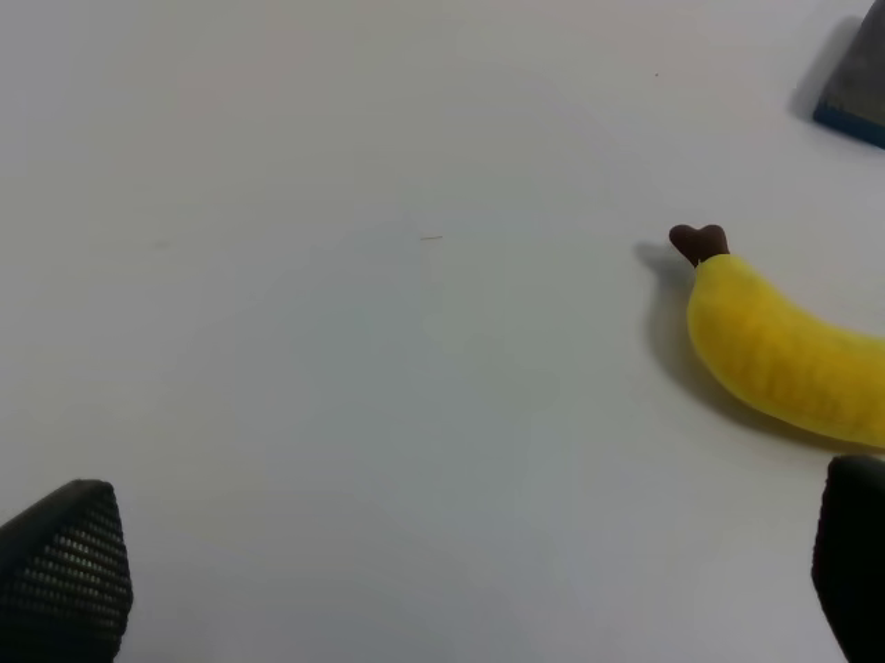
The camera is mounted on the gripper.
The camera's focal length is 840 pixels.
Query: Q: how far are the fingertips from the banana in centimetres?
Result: 29.6
